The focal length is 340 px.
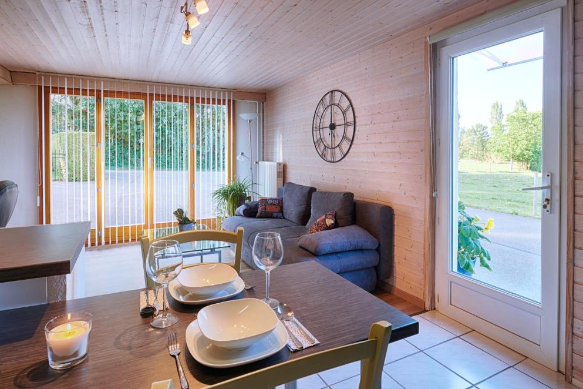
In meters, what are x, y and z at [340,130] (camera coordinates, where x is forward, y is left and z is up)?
(4.01, -0.58, 0.76)

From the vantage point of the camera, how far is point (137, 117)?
5222 mm

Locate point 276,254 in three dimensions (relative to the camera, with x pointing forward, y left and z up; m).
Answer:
(1.14, 0.05, -0.20)

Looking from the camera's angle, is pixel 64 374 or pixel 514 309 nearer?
pixel 64 374

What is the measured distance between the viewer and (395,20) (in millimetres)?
2806

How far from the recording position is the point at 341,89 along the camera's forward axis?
13.0ft

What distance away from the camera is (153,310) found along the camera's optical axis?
105 centimetres

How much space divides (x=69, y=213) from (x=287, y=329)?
5.09m

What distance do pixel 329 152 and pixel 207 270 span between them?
318cm

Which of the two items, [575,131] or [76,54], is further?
[76,54]

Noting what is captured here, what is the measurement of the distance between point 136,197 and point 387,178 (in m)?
3.87

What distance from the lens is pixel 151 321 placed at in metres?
1.00

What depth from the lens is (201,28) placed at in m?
3.00

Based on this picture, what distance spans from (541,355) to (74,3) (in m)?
4.08

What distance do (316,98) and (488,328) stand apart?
3.24 metres

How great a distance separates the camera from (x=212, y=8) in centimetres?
260

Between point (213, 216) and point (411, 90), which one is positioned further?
point (213, 216)

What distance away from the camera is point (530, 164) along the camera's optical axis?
2.23 metres

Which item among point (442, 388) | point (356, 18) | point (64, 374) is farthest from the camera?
point (356, 18)

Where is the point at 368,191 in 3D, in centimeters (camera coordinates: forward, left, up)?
(360, -82, 3)

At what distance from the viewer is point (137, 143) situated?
520 centimetres

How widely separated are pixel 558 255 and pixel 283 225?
8.96 ft

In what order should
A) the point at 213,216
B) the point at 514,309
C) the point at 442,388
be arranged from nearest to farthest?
the point at 442,388, the point at 514,309, the point at 213,216
